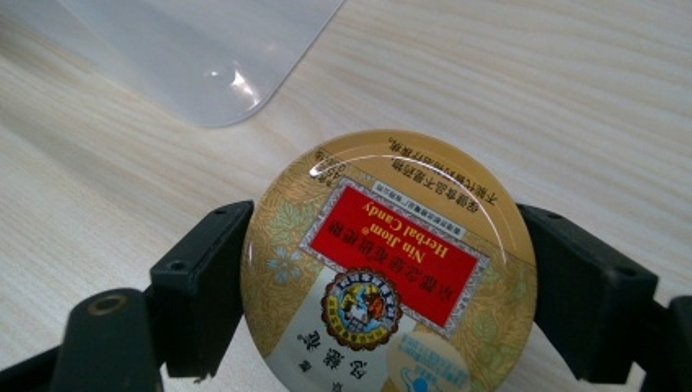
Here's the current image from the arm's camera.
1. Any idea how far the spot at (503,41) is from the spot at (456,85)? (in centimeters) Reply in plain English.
My estimate is 3.4 centimeters.
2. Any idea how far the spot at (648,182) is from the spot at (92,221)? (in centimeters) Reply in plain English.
My estimate is 23.2 centimeters.
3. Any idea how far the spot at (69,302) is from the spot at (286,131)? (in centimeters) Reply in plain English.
My estimate is 11.1 centimeters.
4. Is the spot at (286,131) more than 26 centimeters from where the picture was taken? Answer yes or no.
no
